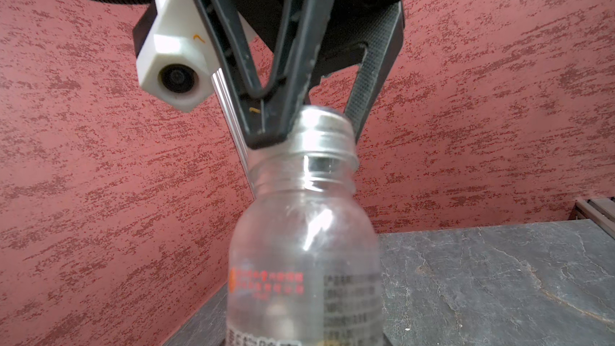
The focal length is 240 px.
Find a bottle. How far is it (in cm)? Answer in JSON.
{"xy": [304, 301], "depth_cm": 6.0}
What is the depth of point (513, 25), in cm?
42.1
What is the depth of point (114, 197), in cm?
45.2
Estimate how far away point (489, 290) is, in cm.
35.0
